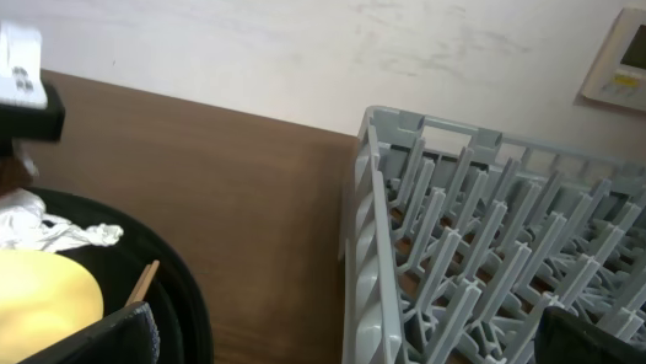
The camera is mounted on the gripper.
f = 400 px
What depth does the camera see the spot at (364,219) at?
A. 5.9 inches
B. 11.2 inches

B

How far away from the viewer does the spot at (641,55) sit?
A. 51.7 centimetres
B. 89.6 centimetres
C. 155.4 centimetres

A

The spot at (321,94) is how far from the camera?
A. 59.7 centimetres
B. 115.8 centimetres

A

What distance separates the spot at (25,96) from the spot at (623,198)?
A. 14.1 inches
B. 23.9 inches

B

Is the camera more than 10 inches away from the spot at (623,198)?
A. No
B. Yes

B

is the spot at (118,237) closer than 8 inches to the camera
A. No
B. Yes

A

